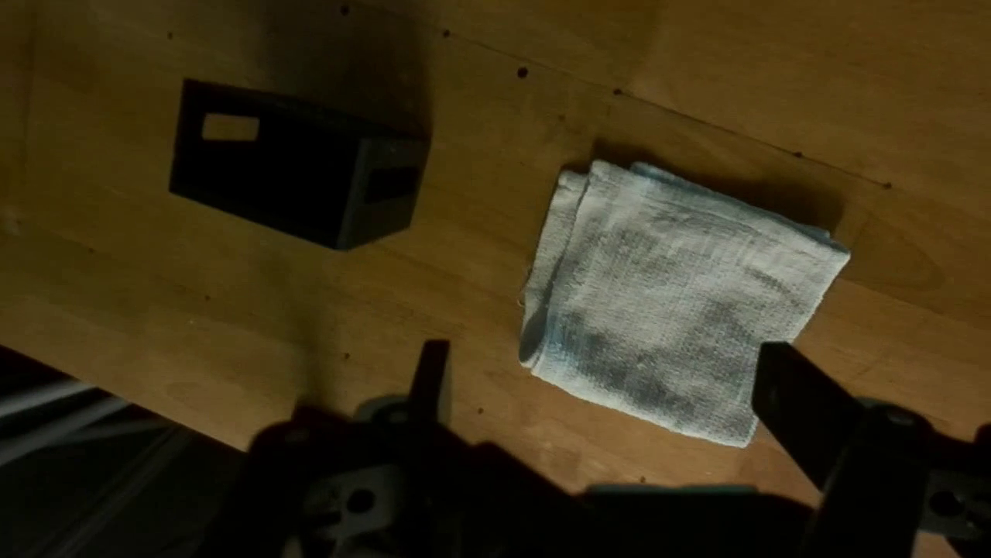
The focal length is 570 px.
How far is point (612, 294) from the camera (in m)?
0.464
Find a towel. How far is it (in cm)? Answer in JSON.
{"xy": [679, 276], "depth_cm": 44.3}
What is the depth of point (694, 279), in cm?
44.1
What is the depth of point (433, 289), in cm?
51.7
